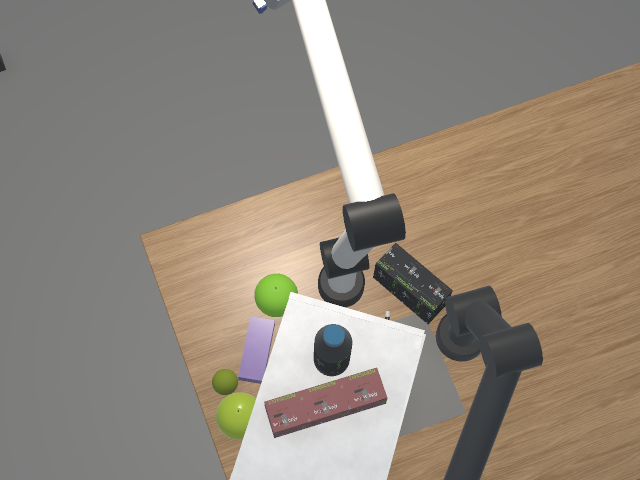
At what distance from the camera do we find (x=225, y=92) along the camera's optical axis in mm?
3057

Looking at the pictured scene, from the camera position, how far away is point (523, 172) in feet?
7.04

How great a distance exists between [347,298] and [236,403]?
0.953ft

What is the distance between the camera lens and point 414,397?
197.1cm

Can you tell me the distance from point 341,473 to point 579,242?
76.8 cm

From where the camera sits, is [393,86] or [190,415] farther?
[393,86]

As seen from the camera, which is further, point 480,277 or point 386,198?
point 480,277

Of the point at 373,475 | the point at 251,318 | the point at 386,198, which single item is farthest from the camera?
the point at 251,318

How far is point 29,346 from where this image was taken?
2770 millimetres

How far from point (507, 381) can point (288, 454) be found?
0.36 meters

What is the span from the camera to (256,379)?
1.95 metres

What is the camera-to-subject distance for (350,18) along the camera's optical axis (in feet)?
10.36

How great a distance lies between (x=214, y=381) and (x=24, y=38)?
1588 millimetres

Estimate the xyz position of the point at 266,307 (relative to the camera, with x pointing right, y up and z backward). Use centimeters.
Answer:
(-9.8, -12.3, -197.1)

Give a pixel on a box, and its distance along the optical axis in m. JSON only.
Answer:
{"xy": [325, 402], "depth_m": 1.591}

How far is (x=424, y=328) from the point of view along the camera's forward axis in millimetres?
2021

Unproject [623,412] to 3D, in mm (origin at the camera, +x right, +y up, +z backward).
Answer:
(554, -315, -1968)

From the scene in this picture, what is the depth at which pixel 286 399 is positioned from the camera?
159.2 centimetres
